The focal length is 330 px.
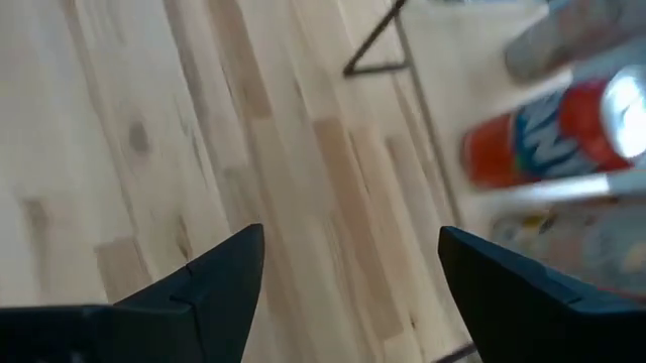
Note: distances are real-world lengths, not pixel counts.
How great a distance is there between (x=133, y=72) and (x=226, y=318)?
385 mm

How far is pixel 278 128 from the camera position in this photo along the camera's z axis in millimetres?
407

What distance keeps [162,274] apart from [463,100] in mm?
356

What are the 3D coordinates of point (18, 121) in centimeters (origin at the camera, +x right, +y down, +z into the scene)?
(-31.4, -6.1, 32.7)

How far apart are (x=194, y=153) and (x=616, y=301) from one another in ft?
1.244

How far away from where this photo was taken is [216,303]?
69 millimetres

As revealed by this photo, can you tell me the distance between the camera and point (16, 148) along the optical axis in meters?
0.324

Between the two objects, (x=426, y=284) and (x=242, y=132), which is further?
(x=426, y=284)

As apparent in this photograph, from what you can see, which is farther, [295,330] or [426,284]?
[426,284]

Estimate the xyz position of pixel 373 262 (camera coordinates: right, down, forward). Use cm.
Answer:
(5.7, 10.3, 41.8)

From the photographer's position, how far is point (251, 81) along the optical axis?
1.330ft

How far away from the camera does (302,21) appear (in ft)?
1.433

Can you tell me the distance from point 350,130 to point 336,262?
172 mm

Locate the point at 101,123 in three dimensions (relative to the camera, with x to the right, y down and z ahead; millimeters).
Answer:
(-246, -63, 349)

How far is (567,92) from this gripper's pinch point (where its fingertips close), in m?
0.189

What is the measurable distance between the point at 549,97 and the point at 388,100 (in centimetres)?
25.5

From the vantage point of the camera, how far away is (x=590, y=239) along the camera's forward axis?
0.211 metres

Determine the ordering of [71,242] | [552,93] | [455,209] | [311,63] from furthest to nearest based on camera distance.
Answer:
[311,63], [71,242], [455,209], [552,93]

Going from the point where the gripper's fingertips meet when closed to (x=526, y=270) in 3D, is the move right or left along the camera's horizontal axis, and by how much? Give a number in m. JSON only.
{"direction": "right", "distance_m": 0.034}

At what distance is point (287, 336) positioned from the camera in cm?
37.4

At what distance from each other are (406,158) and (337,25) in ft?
0.683

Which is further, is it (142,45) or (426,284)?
(426,284)

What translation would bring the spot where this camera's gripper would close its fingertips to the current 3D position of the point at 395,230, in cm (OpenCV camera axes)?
(7.7, 4.5, 32.4)

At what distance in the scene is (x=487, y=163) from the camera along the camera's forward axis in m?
0.267

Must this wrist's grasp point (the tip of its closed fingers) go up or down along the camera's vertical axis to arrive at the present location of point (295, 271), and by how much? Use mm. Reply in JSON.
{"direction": "down", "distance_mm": 88}

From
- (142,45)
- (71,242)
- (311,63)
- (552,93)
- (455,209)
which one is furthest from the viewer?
(311,63)

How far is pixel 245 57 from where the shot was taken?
1.335 ft
